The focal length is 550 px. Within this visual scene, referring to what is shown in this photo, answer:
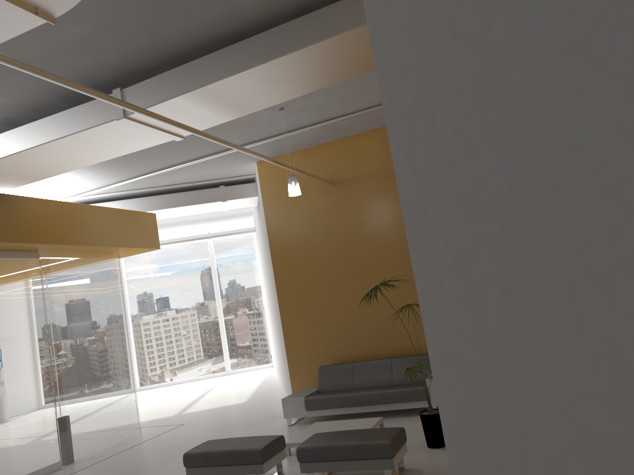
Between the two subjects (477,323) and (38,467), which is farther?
(38,467)

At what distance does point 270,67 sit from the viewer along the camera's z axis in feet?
17.0

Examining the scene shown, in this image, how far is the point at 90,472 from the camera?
7.60 meters

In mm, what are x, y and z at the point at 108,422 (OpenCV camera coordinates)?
(-3462, 3082, 9124)

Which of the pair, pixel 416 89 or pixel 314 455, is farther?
pixel 314 455

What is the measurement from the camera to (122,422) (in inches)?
371

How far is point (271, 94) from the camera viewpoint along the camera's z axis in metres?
5.82

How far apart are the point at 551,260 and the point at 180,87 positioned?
5.00 metres

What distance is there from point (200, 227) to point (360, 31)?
474 inches

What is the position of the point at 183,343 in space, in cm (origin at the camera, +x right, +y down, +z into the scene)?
(-419, 333, 1723)

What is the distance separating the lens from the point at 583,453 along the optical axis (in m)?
0.99

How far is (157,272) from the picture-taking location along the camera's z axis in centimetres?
1743

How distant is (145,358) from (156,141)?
39.4ft

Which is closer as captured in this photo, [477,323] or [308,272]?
[477,323]

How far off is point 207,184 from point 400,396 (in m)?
5.79

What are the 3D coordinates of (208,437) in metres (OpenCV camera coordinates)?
(-1.71, 3.14, 8.62)

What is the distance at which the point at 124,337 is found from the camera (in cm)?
985

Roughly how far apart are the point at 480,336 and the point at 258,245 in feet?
45.1

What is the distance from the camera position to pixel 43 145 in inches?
242

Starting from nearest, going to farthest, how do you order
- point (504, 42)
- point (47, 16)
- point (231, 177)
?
point (504, 42) → point (47, 16) → point (231, 177)

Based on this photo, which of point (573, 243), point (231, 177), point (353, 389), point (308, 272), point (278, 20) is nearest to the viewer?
point (573, 243)

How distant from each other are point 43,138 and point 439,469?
547cm

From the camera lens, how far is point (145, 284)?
1733cm
